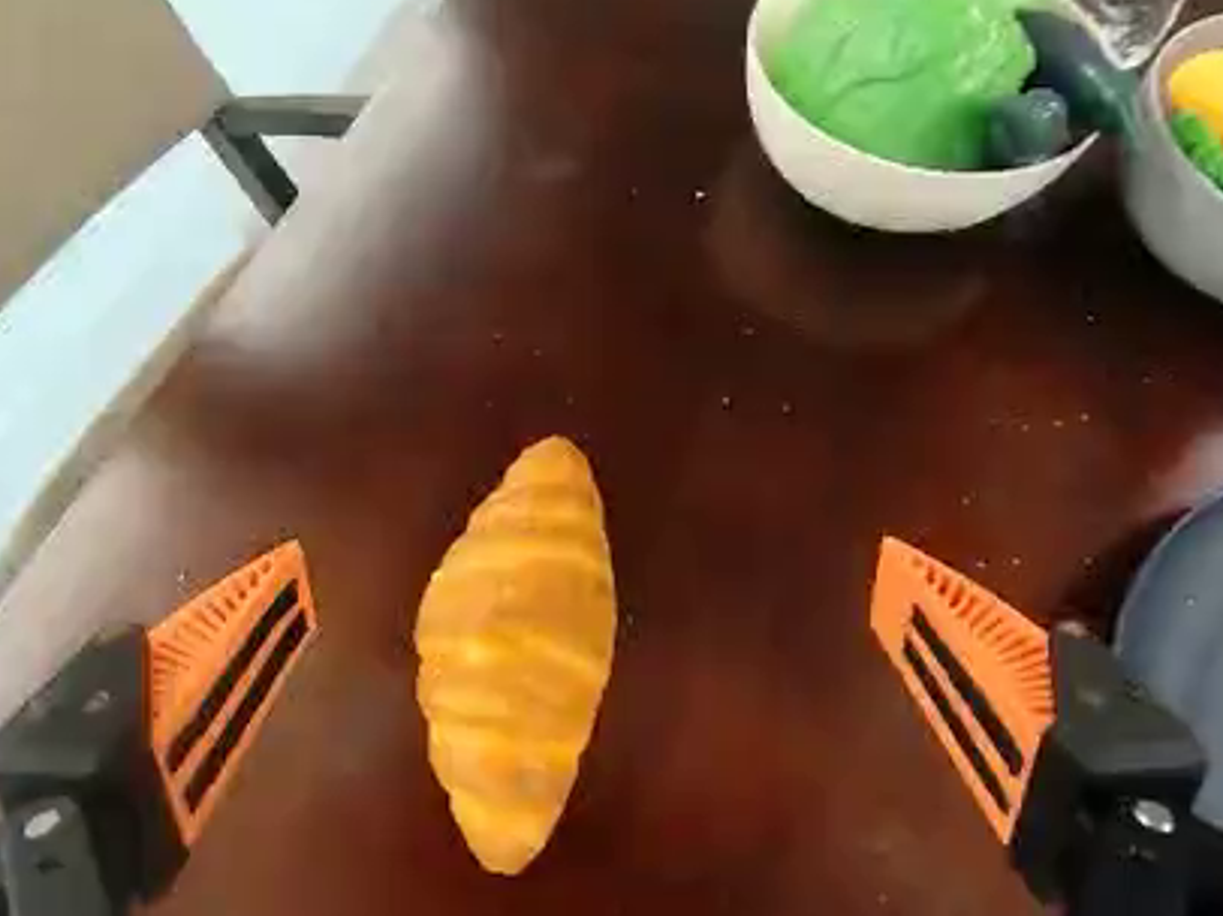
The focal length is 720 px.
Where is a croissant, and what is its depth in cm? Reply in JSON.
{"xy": [519, 598], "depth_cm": 23.4}
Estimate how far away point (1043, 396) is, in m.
0.316
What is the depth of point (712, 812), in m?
0.242
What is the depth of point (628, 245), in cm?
36.0
